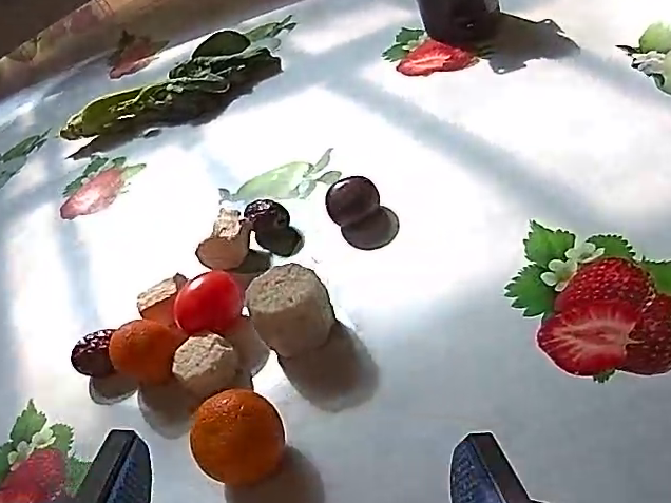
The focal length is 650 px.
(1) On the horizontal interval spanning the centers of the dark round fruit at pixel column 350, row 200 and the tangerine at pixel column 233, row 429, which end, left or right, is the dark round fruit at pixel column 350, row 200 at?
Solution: right
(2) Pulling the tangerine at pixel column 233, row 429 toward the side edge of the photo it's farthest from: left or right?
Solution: right
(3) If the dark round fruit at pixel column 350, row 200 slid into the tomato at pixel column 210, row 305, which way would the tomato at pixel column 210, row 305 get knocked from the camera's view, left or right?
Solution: left
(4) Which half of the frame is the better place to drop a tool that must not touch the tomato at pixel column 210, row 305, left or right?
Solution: right
